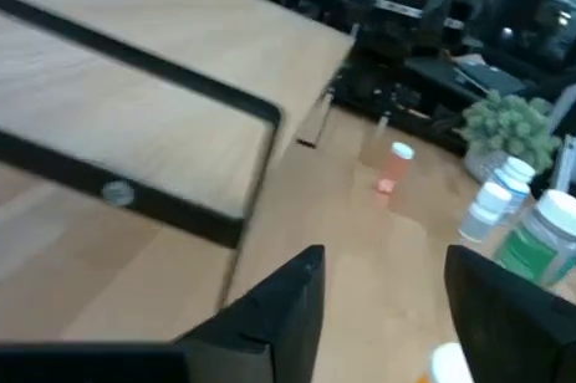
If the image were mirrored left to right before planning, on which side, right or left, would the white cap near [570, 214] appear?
left

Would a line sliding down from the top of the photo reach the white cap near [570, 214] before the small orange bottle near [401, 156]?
no

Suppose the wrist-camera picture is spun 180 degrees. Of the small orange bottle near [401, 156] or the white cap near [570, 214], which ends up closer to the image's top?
the white cap

